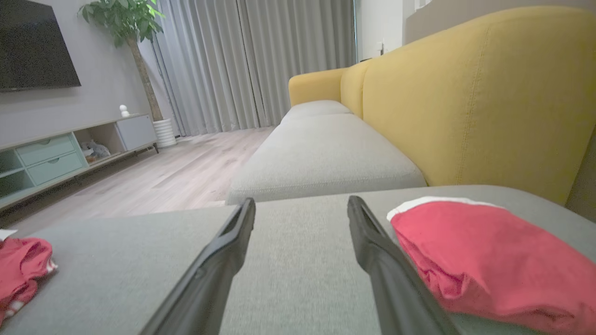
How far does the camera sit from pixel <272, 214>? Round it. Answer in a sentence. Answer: Pixel <272, 214> lies at roughly 0.39 meters from the camera.
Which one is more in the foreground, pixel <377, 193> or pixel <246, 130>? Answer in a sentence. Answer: Weighing pixel <377, 193> against pixel <246, 130> for camera distance, the nearer is pixel <377, 193>.
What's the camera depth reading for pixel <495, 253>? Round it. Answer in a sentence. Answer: Measured from the camera, pixel <495, 253> is 0.21 meters away.
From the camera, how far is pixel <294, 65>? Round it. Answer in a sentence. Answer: The range from the camera to pixel <294, 65> is 3.25 meters.
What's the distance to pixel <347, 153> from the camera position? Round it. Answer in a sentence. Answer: The camera depth at pixel <347, 153> is 0.70 meters.
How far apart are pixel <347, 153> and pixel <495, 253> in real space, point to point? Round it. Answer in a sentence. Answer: The direct distance between pixel <347, 153> and pixel <495, 253> works out to 0.53 meters.
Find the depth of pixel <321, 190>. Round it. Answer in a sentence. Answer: The camera depth at pixel <321, 190> is 0.61 meters.
